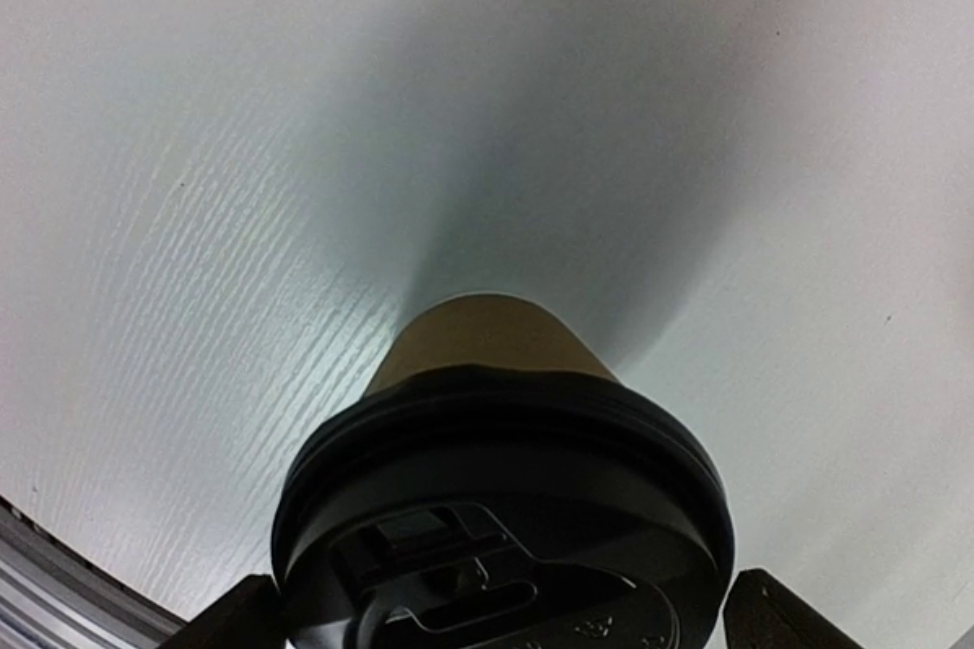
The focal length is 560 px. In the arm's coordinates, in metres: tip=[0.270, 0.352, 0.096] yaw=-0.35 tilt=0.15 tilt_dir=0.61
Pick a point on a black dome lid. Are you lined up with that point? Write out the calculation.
Black dome lid: at (504, 561)
Where the gripper would land: (505, 611)
Error right in the picture ~ -0.001 m
Error up in the picture ~ 0.024 m
Picture right, in the arm's axes = (cos(yaw), sin(yaw)) = (cos(-0.35), sin(-0.35)) = (0.939, -0.343)
Picture up, in the arm's axes = (-sin(yaw), cos(yaw)) = (0.343, 0.939)
Move = error right * picture right + error up * picture up = -0.001 * (0.939, -0.343) + 0.024 * (0.343, 0.939) = (0.007, 0.023) m
Goal = tip + move = (0.270, 0.352) + (0.007, 0.023) = (0.277, 0.375) m
Length of the move = sqrt(0.007**2 + 0.023**2) = 0.024 m
Lined up (within 0.02 m)? 0.024 >= 0.02, so no
